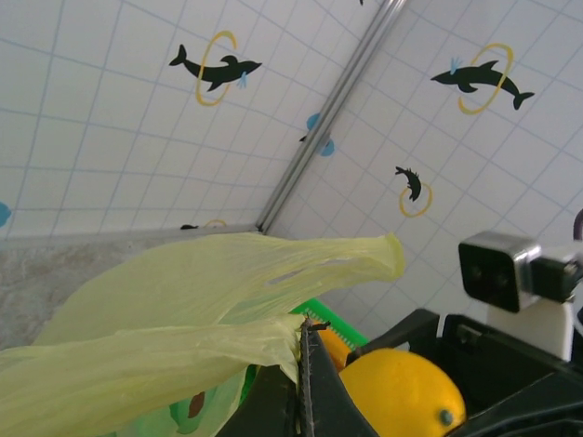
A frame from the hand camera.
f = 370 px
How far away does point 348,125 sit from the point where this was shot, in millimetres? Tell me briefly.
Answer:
Approximately 876 millimetres.
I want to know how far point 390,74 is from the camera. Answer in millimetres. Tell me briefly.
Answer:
Around 813 millimetres.
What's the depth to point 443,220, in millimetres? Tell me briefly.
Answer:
Around 759 millimetres.
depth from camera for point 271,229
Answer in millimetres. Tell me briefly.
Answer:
I'd say 1013 millimetres.
